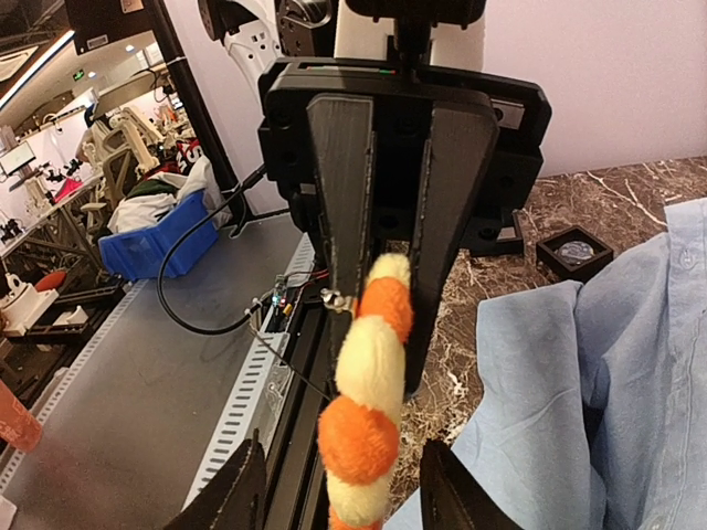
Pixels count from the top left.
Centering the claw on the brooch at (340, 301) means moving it zero centimetres left and four centimetres up.
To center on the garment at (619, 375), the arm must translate right.
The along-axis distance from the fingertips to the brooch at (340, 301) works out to one centimetre.
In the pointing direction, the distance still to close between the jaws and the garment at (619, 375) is seven centimetres.
